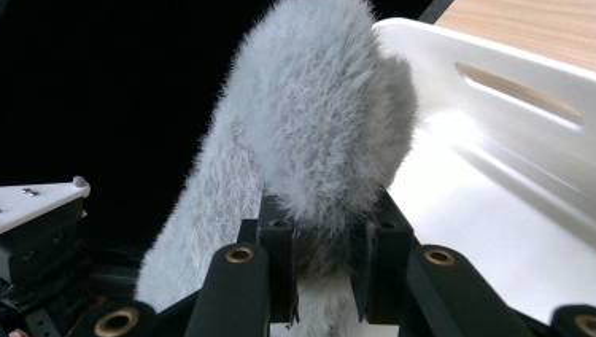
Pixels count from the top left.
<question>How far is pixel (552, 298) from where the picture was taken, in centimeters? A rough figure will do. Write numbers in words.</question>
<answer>Eighteen centimetres</answer>
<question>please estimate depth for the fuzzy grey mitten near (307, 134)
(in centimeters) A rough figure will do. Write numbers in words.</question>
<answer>Eight centimetres</answer>
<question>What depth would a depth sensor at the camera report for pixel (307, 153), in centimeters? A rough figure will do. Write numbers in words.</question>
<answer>Eight centimetres</answer>
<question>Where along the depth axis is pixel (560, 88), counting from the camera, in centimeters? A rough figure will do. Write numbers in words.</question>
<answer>Fourteen centimetres</answer>
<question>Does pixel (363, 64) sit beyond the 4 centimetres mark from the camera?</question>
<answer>Yes</answer>
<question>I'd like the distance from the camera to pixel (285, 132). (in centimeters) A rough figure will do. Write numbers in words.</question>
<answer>Nine centimetres</answer>
